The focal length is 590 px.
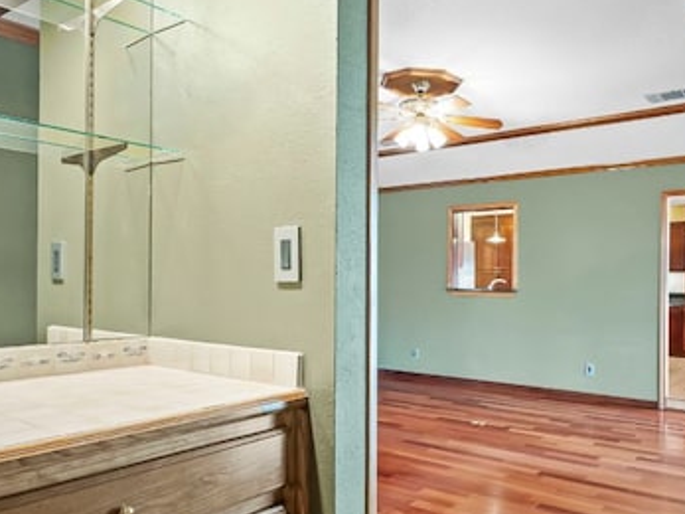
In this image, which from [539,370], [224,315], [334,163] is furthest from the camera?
[539,370]

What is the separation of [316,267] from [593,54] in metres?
2.73

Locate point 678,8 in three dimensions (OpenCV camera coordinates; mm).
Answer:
(1611, -1188, 2682)

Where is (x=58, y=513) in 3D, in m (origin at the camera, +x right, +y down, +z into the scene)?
(-0.44, 0.40, 0.99)

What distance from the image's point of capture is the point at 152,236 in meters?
1.84

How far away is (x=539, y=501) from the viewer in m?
2.97

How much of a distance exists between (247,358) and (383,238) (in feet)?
19.2

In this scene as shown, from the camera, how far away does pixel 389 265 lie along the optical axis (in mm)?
7275

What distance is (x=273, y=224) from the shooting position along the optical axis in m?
1.48

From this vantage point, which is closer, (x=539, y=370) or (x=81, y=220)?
(x=81, y=220)

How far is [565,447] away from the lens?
393cm

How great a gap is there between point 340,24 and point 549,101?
3.28 metres

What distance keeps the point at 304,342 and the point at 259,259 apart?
0.83 ft

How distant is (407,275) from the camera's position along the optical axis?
23.3 feet

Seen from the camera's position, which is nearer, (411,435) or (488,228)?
(411,435)

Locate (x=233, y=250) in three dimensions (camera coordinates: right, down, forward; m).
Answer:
(-0.27, -0.01, 1.59)

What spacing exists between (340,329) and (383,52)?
2537 millimetres

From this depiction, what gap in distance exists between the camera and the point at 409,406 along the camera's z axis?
5.44m

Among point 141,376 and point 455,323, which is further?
point 455,323

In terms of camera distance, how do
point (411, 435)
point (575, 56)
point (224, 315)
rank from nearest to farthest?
point (224, 315), point (575, 56), point (411, 435)

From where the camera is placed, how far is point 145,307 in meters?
1.84

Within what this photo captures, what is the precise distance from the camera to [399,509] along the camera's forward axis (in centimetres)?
298

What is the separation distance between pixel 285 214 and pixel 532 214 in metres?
4.96
